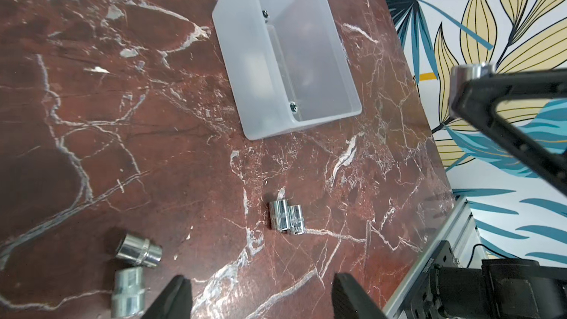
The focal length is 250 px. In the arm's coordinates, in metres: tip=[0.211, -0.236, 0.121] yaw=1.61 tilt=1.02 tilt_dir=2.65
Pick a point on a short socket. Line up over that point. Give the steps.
Short socket: pixel (138, 250)
Where the gripper would land: (160, 265)
Gap right in the image ~ -0.020 m
Gap up in the image ~ 0.010 m
Image right, in the arm's axes = (cos(yaw), sin(yaw)) = (cos(1.61), sin(1.61)) = (-0.039, 0.999)
Image up, in the arm's axes = (-sin(yaw), cos(yaw)) = (-0.999, -0.039)
Move = gap right * image right + gap up * image up = -0.020 * (-0.039, 0.999) + 0.010 * (-0.999, -0.039) = (-0.009, -0.020) m
Target = tip + move = (0.211, -0.236) + (-0.009, -0.020) = (0.202, -0.256) m
Distance to move = sqrt((-0.009)**2 + (-0.020)**2) = 0.022 m
Lined up already (within 0.02 m)? 0.022 >= 0.02, so no
